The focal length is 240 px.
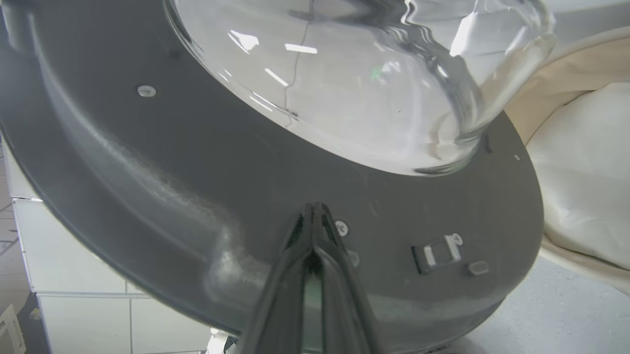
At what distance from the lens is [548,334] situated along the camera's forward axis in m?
0.37

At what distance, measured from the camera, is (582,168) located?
312 millimetres

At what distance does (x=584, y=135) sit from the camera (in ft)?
0.97

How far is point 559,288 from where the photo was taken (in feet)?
1.25

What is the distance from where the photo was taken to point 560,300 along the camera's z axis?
1.229 feet

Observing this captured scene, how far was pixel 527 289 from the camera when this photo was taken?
1.374 feet

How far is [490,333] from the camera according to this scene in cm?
44.2

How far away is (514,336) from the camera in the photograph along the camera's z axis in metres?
0.41

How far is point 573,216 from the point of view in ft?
1.03
